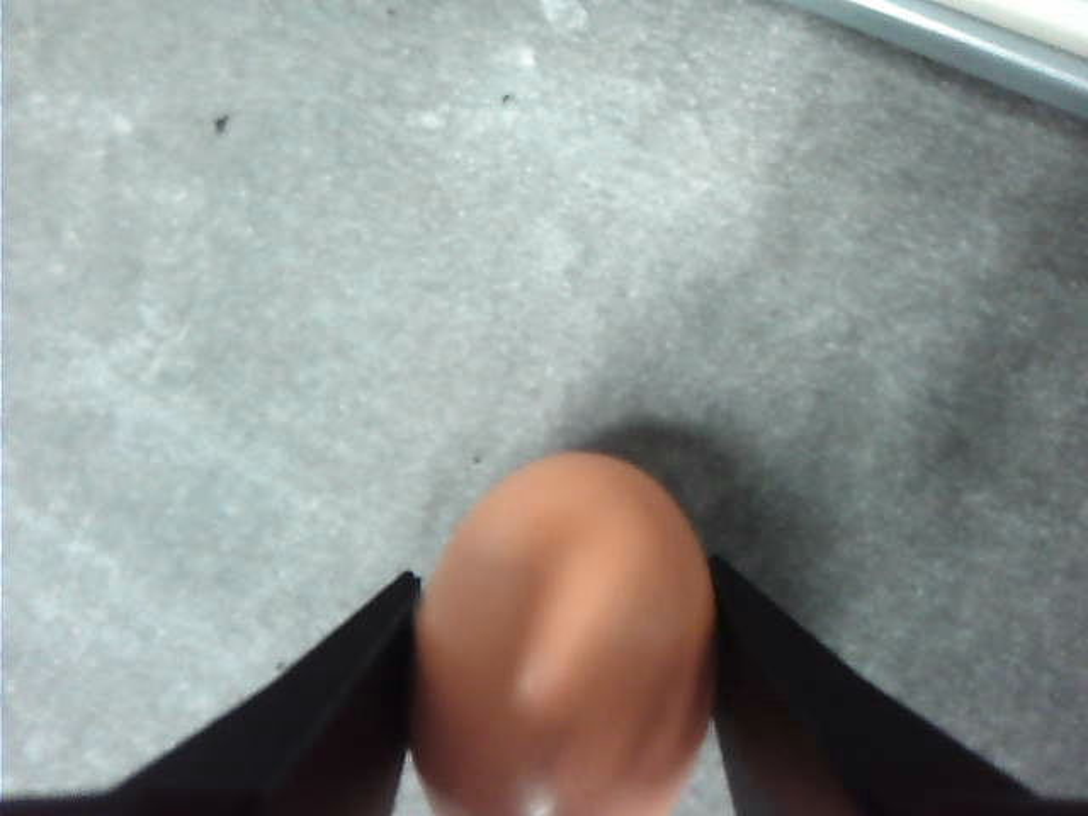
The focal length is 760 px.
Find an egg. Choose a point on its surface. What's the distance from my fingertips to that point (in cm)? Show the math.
Where the fingertips would meet: at (563, 589), depth: about 12.3 cm
Egg: at (565, 697), depth: about 8.5 cm
Forward = object depth - fingertip depth = 8.5 - 12.3 = -3.8 cm
Right of the fingertips: about 0.0 cm
Down from the fingertips: about 0.3 cm
Total distance = sqrt(forward^2 + right^2 + down^2) = sqrt((-3.8)^2 + 0.0^2 + 0.3^2) = 3.8 cm
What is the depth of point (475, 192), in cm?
13.9
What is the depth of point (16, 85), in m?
0.16
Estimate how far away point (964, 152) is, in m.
0.12
